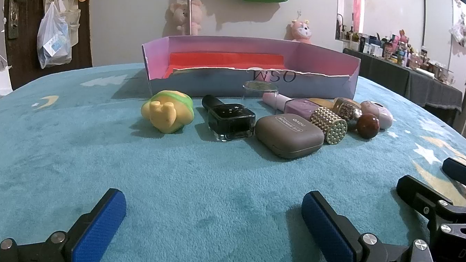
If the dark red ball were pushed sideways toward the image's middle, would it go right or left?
Left.

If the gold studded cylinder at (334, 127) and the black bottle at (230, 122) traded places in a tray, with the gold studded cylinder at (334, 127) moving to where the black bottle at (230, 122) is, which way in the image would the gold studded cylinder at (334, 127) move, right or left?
Left.

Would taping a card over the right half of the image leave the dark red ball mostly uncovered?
No.

